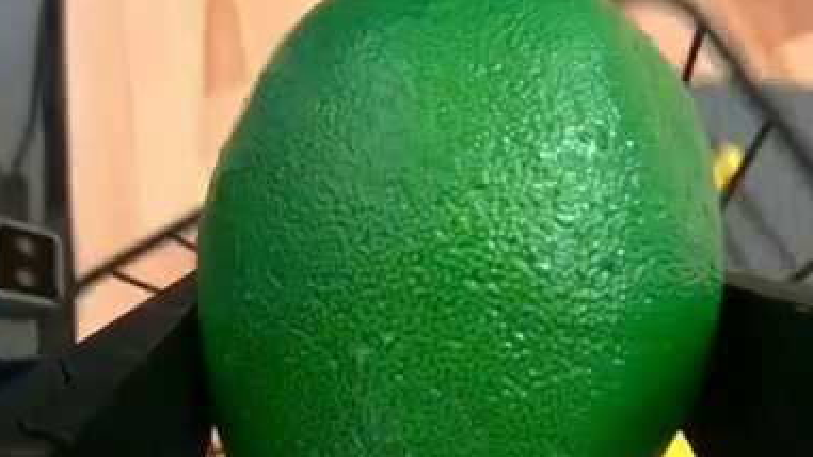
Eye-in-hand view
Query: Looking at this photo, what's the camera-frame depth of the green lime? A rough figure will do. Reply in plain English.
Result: Estimated at 3 inches.
